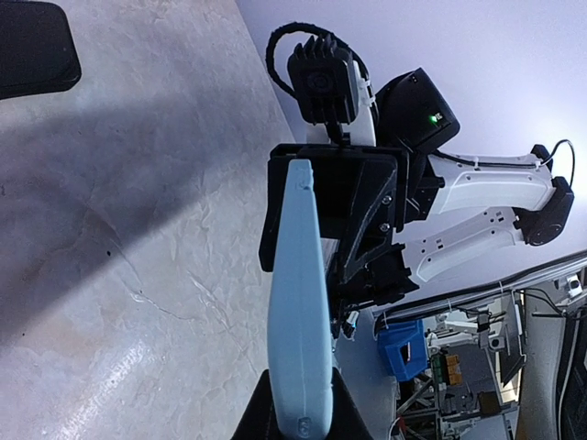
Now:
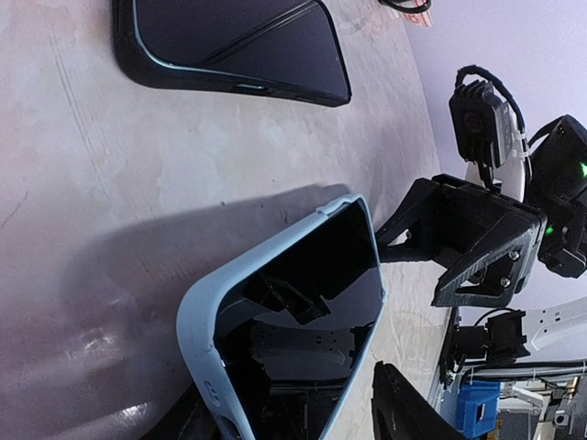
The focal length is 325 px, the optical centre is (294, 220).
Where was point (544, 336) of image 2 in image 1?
[429, 266]
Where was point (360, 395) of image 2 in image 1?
[149, 347]
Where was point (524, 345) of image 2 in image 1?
[409, 277]
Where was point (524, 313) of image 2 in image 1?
[403, 246]
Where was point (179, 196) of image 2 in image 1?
out of view
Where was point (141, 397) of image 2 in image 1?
out of view
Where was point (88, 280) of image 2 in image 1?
out of view
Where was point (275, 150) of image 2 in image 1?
out of view
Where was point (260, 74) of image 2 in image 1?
out of view
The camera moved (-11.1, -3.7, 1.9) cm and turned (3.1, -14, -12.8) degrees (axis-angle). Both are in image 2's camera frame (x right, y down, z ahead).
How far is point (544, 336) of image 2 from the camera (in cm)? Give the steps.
Match in image 1: (429, 266)
Lens distortion: too large to triangulate
Depth by eye ≈ 41.4 cm
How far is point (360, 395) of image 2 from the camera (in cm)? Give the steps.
Match in image 1: (149, 347)
Lens distortion: too large to triangulate
Depth by eye ≈ 19.1 cm
